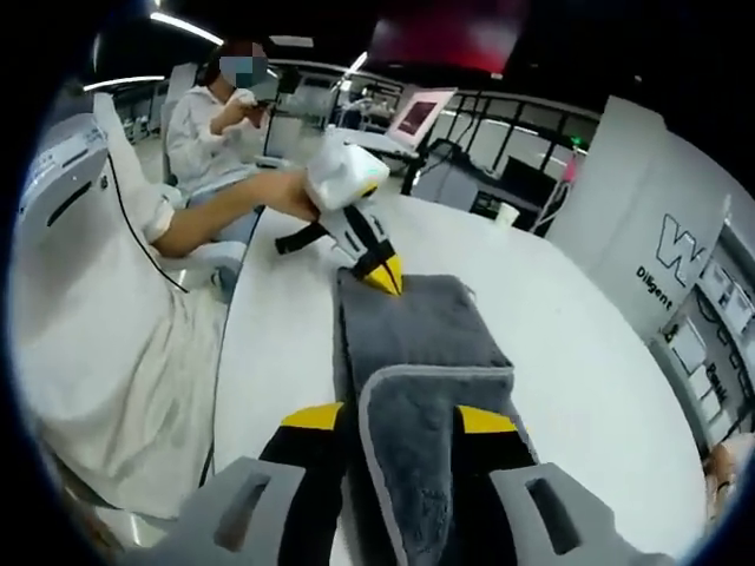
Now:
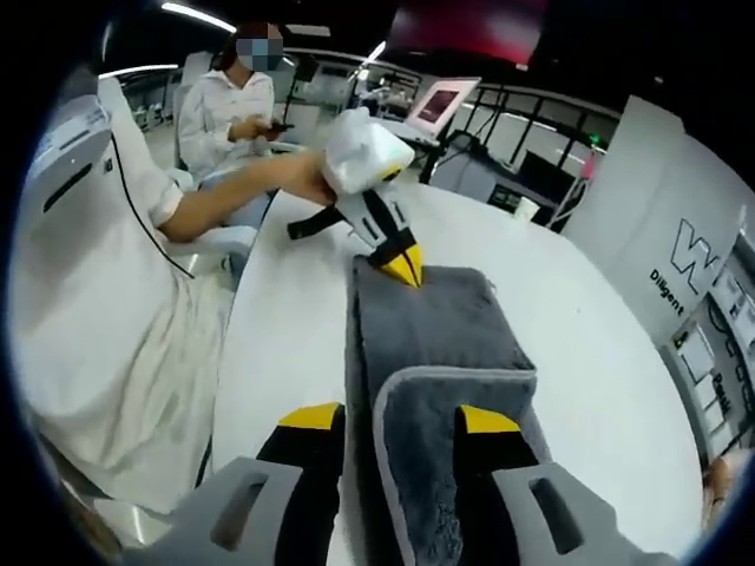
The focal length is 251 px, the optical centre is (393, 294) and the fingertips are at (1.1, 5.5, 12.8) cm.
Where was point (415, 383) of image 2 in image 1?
[395, 380]
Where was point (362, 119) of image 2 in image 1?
[341, 141]
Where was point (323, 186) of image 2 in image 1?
[308, 204]
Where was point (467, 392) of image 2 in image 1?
[445, 388]
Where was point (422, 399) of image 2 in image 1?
[402, 394]
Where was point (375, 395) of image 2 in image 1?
[359, 393]
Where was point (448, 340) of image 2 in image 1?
[428, 342]
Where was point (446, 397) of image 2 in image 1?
[425, 393]
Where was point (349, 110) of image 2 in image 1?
[331, 126]
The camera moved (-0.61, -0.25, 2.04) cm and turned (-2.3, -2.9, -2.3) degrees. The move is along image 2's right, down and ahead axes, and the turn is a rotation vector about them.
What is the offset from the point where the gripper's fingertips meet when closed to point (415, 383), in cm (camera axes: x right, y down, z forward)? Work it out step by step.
In image 1: (395, 380)
Lens distortion: small
Without the rotation = (395, 380) rotated by (2.3, 2.9, 2.3) degrees = (404, 369)
Parallax in y = 369 - 383 = -14 px
Pixels from centre = 369 - 294 = 75 px
Depth = (focal length * move down - pixels from centre * move ahead) / parallax = (251 * (-0.25) - 75 * 2.04) / (-14) = (-62.75 - 153) / (-14) = -215.75 / (-14) = 15.4 cm
Right of the camera ≈ 1.4 cm
Down from the camera ≈ 5.7 cm
Offset = (right, down, depth) - fingertips = (1.4, 5.7, 15.4) - (1.1, 5.5, 12.8) = (0.3, 0.2, 2.6) cm
Between the fingers? no
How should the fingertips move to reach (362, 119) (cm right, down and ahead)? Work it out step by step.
In image 1: (341, 141)
Lens distortion: too large to triangulate
Depth ≈ 17.8 cm
Right of the camera ≈ -2.7 cm
Down from the camera ≈ -15.3 cm
Offset = (right, down, depth) - fingertips = (-2.7, -15.3, 17.8) - (1.1, 5.5, 12.8) = (-3.8, -20.8, 5.0) cm
Between the fingers? no
